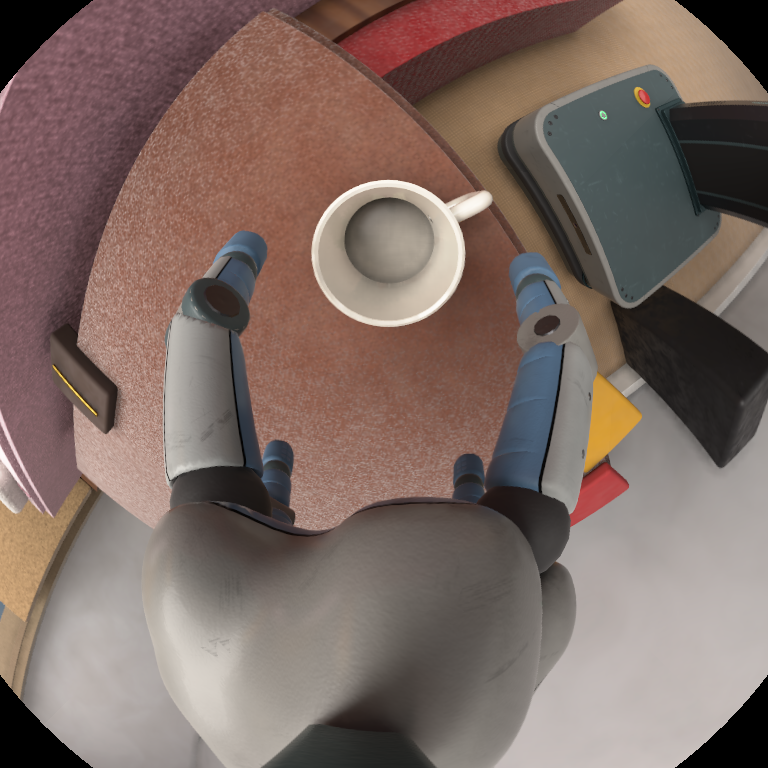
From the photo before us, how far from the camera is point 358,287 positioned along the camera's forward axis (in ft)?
0.71

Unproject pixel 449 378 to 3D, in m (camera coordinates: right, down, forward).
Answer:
(0.072, -0.006, 0.312)

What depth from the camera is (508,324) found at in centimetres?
27.3

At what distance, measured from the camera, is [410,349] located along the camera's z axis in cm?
29.4

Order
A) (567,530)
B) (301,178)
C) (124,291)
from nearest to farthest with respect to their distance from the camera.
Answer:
(567,530), (301,178), (124,291)

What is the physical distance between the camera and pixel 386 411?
34.0 centimetres

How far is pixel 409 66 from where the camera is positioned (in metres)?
0.25

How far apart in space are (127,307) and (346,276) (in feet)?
1.00

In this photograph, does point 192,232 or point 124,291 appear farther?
point 124,291

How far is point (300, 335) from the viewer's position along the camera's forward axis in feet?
0.94

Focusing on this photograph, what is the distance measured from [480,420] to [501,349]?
0.10 meters

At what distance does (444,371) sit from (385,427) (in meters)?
0.10

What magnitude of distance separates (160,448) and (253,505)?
1.746 feet

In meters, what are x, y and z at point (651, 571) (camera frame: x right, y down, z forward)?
(0.679, 0.476, 0.397)

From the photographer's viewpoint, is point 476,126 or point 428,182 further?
point 476,126

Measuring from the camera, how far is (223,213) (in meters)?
0.21

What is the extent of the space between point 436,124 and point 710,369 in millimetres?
821

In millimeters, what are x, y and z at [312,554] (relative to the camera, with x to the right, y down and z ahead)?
(-10, 24, 35)

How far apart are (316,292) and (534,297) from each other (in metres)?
0.22

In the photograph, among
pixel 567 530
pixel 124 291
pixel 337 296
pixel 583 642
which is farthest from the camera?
pixel 583 642

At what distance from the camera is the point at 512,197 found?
1.859 feet

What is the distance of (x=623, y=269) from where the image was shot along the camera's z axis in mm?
414

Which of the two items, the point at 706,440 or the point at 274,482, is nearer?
the point at 274,482
